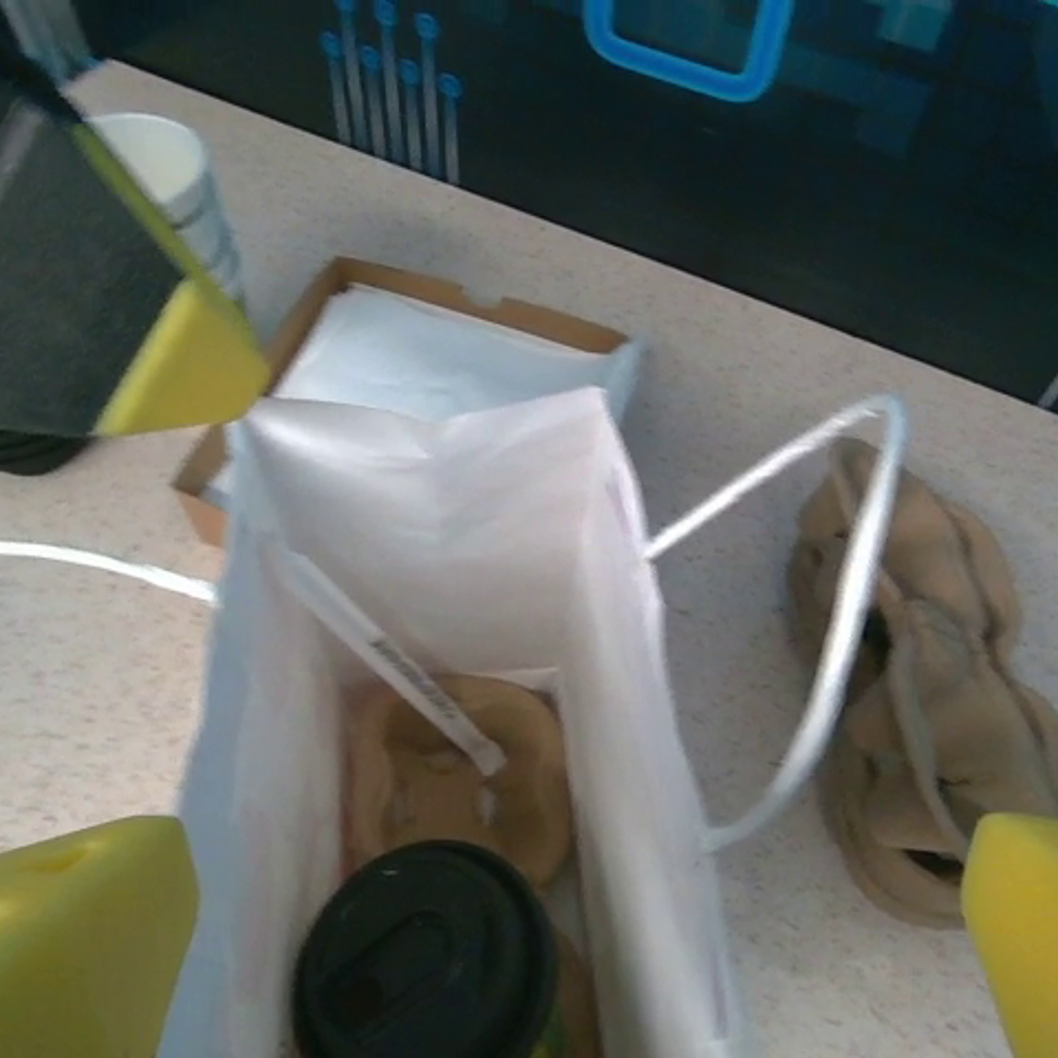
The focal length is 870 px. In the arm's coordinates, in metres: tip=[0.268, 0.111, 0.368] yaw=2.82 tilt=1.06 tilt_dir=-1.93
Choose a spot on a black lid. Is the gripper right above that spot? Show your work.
Black lid: at (426, 957)
Where the gripper would land: (527, 1030)
Gap right in the image ≈ -0.033 m
Gap up in the image ≈ 0.021 m
Image right, in the arm's axes = (cos(yaw), sin(yaw)) = (cos(2.82), sin(2.82)) = (-0.949, 0.316)
Image up, in the arm's axes = (-sin(yaw), cos(yaw)) = (-0.316, -0.949)
Move = gap right × image right + gap up × image up = -0.033 × (-0.949, 0.316) + 0.021 × (-0.316, -0.949) = (0.025, -0.030) m
New position = tip + move = (0.268, 0.111) + (0.025, -0.030) = (0.293, 0.081) m
Length of the move = √(0.025² + (-0.030)²) = 0.039 m
Lined up (within 0.02 m)? 0.039 ≥ 0.02, so no
